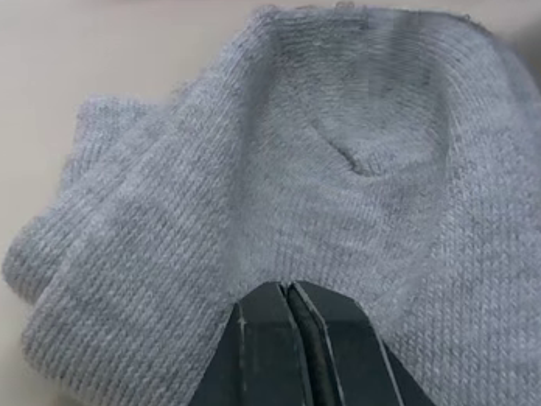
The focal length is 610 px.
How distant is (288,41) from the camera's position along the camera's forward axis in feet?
0.497

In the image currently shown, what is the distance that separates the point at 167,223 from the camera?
0.314 feet

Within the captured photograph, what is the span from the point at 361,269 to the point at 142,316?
42mm

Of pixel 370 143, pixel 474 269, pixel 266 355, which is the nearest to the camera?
pixel 266 355

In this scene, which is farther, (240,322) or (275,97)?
(275,97)

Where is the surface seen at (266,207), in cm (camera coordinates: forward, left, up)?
(11.8, 0.1, -0.1)

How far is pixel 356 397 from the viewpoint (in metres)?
0.064

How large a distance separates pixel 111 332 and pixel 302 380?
31mm

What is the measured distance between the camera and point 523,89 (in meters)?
0.137

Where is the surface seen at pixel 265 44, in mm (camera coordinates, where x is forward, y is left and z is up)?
(146, 2, 37)

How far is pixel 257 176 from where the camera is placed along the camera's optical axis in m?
0.122

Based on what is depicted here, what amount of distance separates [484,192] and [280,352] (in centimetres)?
5.4

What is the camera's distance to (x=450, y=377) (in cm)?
8.4

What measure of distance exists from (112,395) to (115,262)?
19 millimetres

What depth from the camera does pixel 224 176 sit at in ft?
0.354

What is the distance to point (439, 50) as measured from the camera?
142 millimetres

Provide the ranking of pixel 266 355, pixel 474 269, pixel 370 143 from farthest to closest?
1. pixel 370 143
2. pixel 474 269
3. pixel 266 355

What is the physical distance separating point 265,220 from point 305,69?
0.050m

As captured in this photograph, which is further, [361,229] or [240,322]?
[361,229]

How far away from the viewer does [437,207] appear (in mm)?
111

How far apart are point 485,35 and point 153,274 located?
0.326 feet

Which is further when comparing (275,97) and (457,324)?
(275,97)

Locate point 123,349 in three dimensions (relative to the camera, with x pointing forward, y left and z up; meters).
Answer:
(0.083, 0.021, -0.020)
